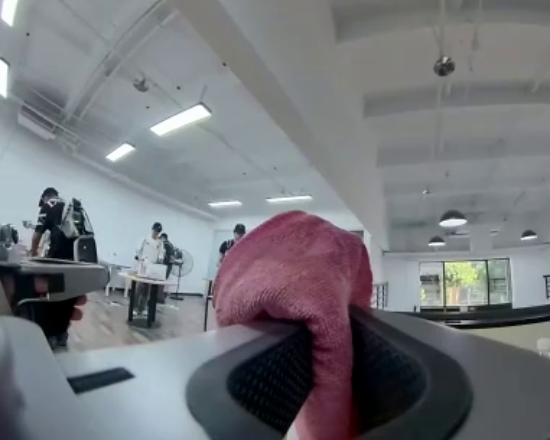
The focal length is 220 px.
Prompt: Estimate depth: the cloth at 300,287. (Unit: mm) No need to be exact.
Response: Somewhere near 93 millimetres.

Prompt: How much distance separates the camera from the spot at pixel 276,383, in mm? No need to be exact.
Response: Its depth is about 76 millimetres.

Prompt: From the camera, how far is the spot at pixel 184,61, in mm? No need to be exact.
Response: Maybe 2631 millimetres.

Prompt: Can you tell how far the spot at pixel 410,300 is from the camera, in mm? No need to be exact.
Response: About 5056 millimetres.

